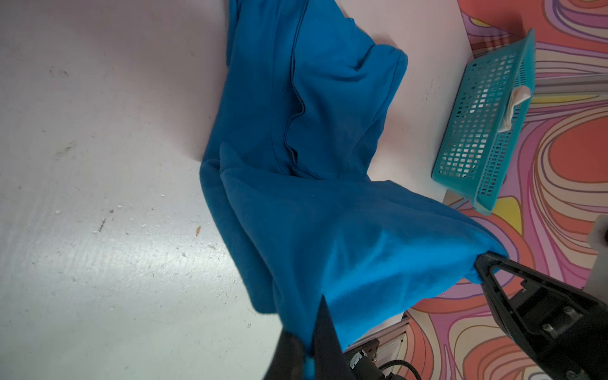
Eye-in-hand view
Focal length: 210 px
What's the depth to the spot at (72, 142)? Measure in centimetres. Format: JSON
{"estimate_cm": 14.2}
For this image, determine the depth of the spot at (158, 63). Measure in centimetres. Format: JSON
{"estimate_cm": 16.0}
Which is the more faraway one, the spot at (387, 66) or the spot at (231, 70)? Format: JSON
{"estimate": "spot at (387, 66)"}
What's the z-distance of the spot at (514, 152) from the camera? Measure in centimetres. Format: JSON
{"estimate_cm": 60.1}
What distance separates the spot at (218, 88) from the spot at (72, 142)? Measure in centimetres. Format: JSON
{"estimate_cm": 10.6}
Based on this photo, what's the distance between the spot at (514, 152) and the spot at (158, 63)? Measure in centimetres. Format: JSON
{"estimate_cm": 83.1}
Distance between the spot at (387, 66) and the spot at (231, 70) please
Measure in centimetres. Format: JSON
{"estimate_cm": 22.8}
